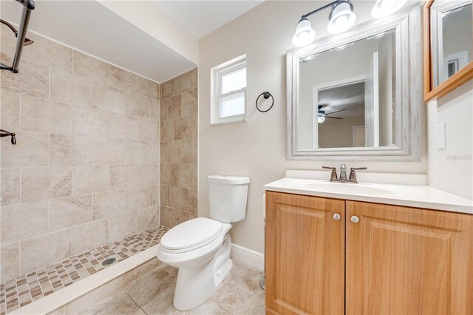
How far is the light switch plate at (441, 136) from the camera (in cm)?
79.7
